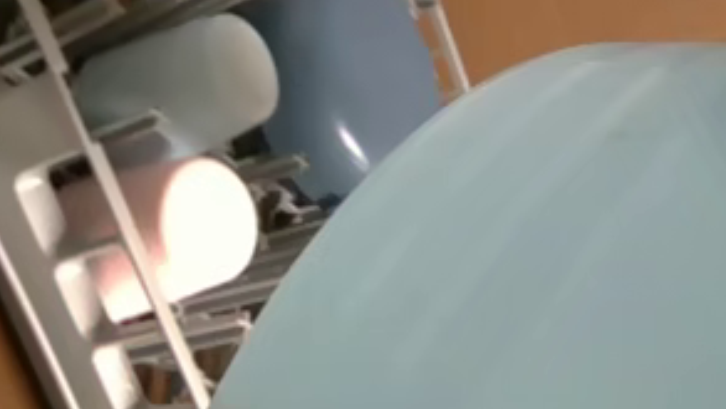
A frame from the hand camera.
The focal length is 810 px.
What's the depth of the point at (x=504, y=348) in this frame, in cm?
I'd estimate 6.6 centimetres.
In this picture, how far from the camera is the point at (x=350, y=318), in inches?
Estimated at 2.8 inches.
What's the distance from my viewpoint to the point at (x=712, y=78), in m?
Somewhere near 0.076 metres.
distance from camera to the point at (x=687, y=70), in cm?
The camera is 7.8 centimetres from the point at (x=687, y=70).
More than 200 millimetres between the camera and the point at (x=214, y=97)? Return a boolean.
true
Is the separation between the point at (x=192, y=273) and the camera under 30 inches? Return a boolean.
true
